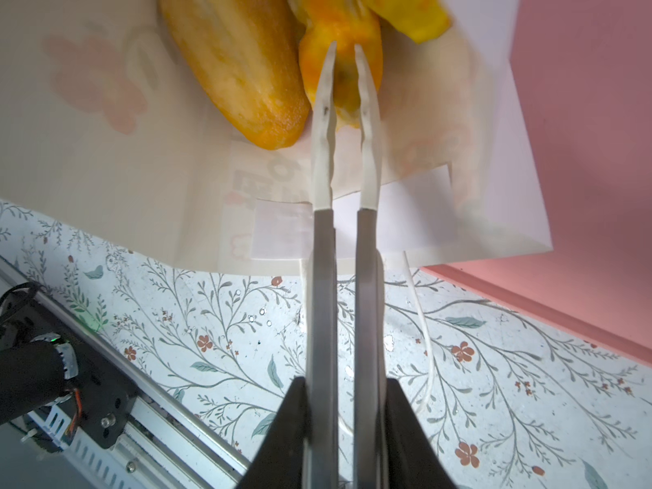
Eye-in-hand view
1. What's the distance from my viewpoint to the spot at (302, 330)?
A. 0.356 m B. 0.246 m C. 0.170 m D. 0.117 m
B
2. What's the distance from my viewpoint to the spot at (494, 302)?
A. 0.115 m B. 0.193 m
B
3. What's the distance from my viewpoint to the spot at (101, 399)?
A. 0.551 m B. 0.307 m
B
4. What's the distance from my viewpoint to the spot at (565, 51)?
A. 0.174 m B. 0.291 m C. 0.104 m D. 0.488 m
A
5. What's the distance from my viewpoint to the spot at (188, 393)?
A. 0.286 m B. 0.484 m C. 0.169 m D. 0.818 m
A
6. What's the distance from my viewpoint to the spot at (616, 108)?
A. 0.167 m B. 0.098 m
A
